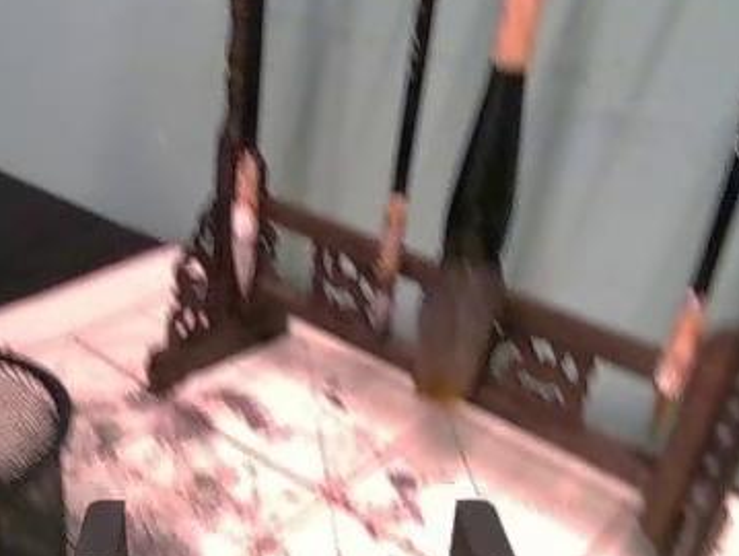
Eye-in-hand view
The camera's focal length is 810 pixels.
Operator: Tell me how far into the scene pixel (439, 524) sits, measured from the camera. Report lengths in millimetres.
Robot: 401 mm
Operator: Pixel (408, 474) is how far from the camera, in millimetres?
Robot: 431 mm
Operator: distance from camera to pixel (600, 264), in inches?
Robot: 17.0 in
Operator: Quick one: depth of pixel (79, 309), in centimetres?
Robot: 55.0 cm
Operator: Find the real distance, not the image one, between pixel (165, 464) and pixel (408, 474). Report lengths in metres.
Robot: 0.127 m
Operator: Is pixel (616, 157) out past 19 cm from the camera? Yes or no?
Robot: Yes
